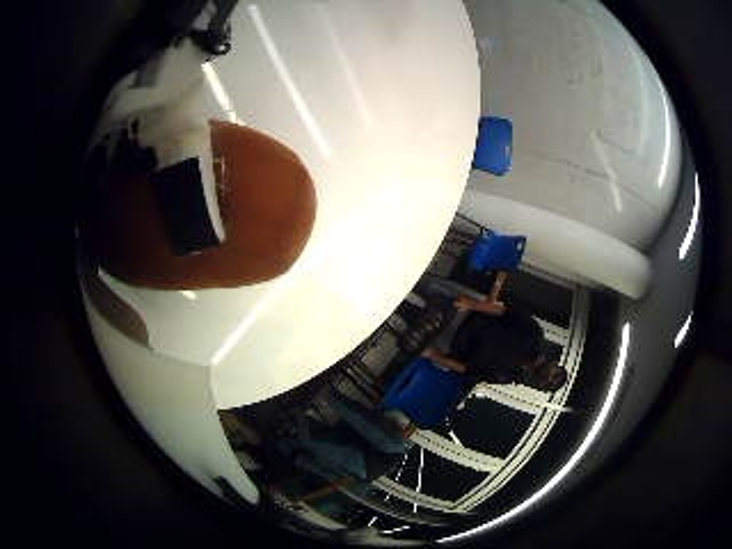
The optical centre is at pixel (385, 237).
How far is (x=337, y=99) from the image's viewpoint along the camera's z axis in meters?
0.14

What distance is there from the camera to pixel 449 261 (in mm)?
2743

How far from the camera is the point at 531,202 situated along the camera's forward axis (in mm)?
1544

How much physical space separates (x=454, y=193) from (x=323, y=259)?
0.39m

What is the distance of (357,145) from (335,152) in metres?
0.03

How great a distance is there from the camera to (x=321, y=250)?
0.18 m

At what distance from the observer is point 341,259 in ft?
0.68

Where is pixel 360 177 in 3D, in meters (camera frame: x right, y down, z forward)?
(-0.032, -0.063, 0.193)

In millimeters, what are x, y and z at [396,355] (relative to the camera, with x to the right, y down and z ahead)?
(119, 1639, 1946)

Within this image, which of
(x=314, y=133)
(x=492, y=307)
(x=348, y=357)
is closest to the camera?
(x=314, y=133)

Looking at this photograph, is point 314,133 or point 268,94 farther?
point 314,133

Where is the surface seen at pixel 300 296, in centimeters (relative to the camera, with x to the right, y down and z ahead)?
(-9.8, 7.3, 17.3)

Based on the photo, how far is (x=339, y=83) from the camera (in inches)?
5.15

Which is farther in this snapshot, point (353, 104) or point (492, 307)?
point (492, 307)

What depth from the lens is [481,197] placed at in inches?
73.31

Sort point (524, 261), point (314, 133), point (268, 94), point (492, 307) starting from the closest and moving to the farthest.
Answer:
point (268, 94) → point (314, 133) → point (492, 307) → point (524, 261)

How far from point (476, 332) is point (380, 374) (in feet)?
5.81

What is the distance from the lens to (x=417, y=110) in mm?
234

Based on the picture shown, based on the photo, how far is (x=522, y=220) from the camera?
1.65m

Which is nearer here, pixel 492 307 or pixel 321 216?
pixel 321 216

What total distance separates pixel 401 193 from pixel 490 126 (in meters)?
1.25

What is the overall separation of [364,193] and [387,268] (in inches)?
5.78

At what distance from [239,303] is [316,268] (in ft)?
0.29
